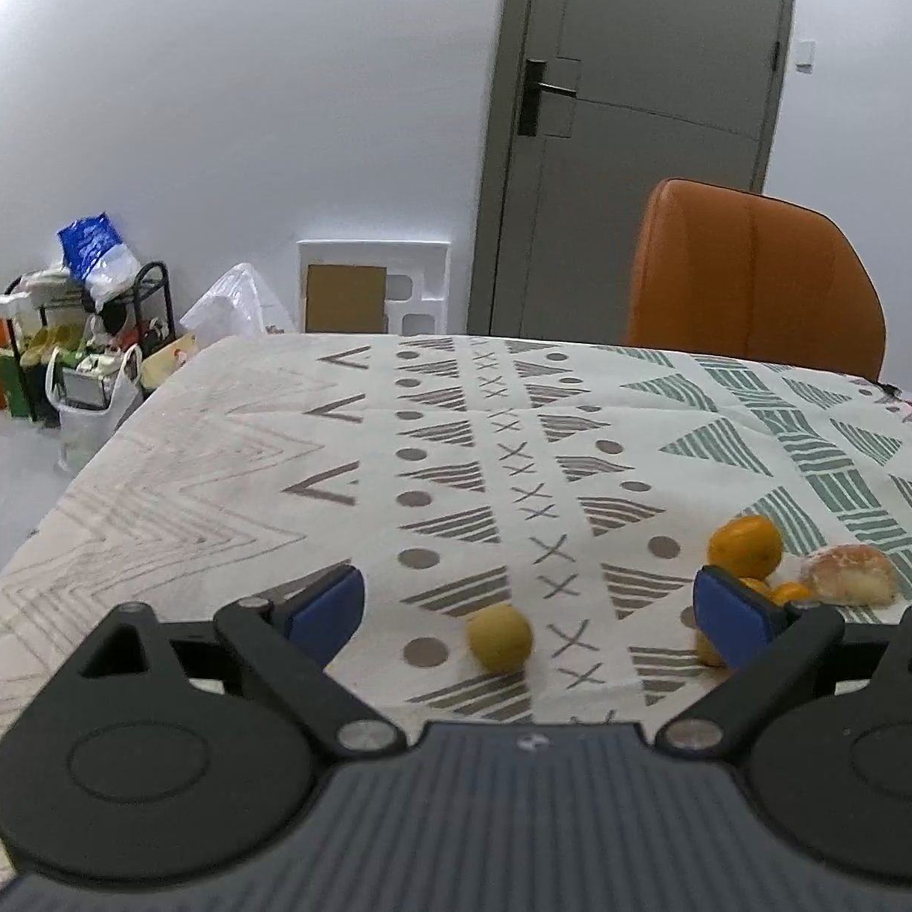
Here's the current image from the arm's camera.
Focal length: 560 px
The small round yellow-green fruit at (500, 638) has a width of 2.6 cm.
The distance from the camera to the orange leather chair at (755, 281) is 77.1 cm.
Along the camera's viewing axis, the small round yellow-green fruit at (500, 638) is 20.4 cm out.
